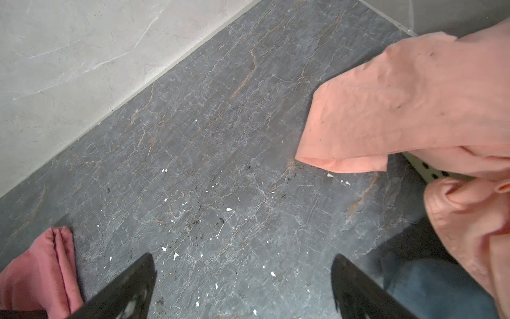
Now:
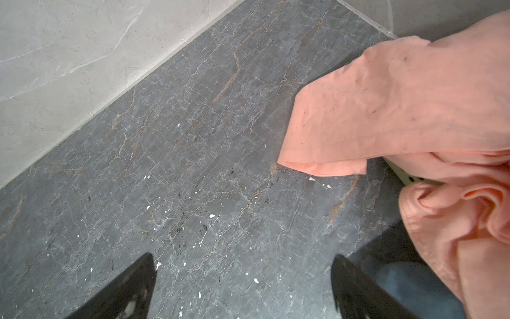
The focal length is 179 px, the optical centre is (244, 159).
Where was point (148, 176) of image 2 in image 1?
[166, 170]
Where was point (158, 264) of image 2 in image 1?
[176, 255]
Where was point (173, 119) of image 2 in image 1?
[190, 115]
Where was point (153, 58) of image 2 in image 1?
[171, 56]
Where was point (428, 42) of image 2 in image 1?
[455, 38]
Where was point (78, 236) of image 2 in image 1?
[98, 226]
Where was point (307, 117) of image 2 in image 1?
[326, 114]
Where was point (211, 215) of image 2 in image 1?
[228, 209]
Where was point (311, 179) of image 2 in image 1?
[329, 175]
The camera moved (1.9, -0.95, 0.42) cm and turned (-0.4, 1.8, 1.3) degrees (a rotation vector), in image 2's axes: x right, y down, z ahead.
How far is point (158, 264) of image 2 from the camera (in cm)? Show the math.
In image 1: (176, 255)
Lens distortion: small, but non-square pixels can throw off triangulation
Depth ≈ 28.2 cm
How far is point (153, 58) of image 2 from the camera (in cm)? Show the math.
In image 1: (171, 56)
Lens distortion: small, but non-square pixels can throw off triangulation
Depth ≈ 41.6 cm
